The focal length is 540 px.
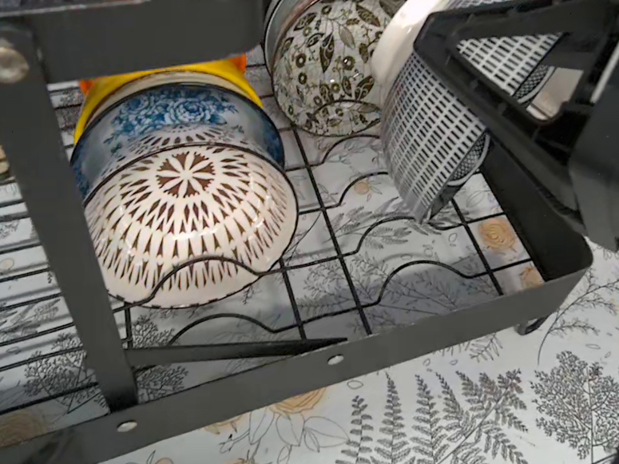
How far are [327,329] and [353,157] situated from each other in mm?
129

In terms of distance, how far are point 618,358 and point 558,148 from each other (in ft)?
0.863

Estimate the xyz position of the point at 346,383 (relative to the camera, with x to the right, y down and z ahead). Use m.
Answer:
(0.023, 0.079, 0.327)

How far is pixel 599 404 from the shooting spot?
329 millimetres

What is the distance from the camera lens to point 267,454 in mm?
305

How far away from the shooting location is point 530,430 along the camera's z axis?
0.319m

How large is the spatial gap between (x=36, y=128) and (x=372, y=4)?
12.11 inches

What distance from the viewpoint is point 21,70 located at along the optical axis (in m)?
0.107

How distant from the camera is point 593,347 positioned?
1.140 feet

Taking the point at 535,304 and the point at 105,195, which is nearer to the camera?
the point at 105,195

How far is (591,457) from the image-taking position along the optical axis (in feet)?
1.029

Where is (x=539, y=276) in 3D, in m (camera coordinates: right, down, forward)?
(0.159, 0.027, 0.369)

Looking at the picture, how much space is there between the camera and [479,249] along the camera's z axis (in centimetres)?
37.7

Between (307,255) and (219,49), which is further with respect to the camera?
(307,255)

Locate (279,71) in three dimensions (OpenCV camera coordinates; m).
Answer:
(-0.020, -0.105, 0.364)

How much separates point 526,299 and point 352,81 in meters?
0.186

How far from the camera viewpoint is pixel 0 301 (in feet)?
1.107

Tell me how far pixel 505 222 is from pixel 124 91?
27.2cm

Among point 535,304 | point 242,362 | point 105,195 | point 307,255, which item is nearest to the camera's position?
point 105,195

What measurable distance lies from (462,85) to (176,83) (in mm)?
163

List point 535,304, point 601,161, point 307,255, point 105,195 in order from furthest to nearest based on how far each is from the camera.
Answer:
point 307,255 > point 535,304 > point 105,195 > point 601,161

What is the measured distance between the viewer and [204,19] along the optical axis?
11.3 centimetres

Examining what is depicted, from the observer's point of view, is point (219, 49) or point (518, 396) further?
point (518, 396)
